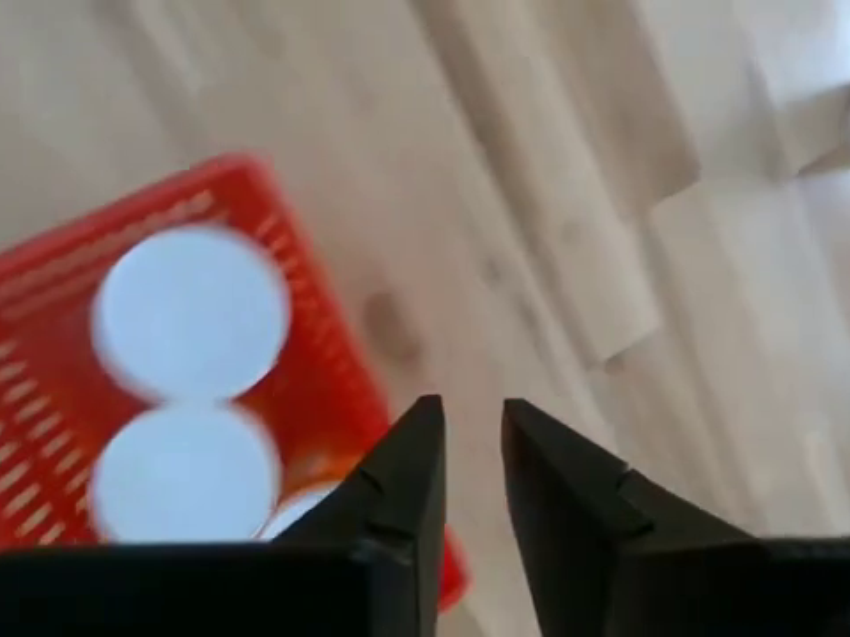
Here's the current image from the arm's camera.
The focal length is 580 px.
Prompt: Does dragging the basket located at (4, 406) rightward take it away from the middle of the image?
Response: No

Prompt: Which sideways error, right or left from the camera's view, does the white cap located at (193, 299) have when the gripper is the reference?
Response: Left

